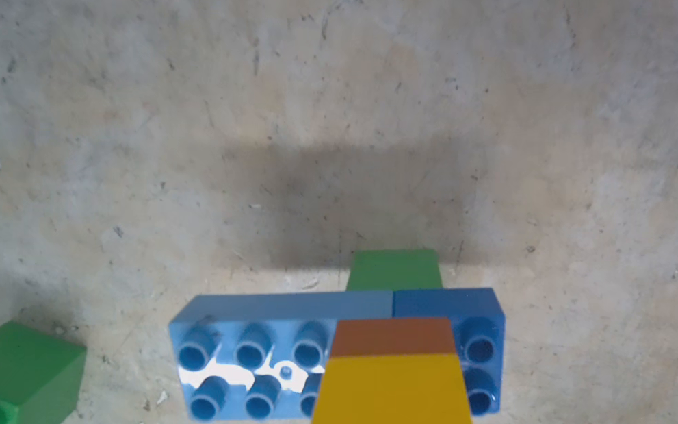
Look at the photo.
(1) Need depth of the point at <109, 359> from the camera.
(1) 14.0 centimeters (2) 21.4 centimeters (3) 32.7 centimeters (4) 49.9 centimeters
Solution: (2)
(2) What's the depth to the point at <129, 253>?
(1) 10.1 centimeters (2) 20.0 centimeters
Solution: (2)
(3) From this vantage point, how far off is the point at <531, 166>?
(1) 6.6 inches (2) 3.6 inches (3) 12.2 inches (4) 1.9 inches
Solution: (1)
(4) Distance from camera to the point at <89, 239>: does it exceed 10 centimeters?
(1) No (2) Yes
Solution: (2)
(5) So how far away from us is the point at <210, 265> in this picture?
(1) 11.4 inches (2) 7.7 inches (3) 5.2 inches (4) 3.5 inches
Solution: (2)
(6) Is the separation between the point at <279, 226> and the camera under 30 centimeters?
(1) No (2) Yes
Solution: (2)
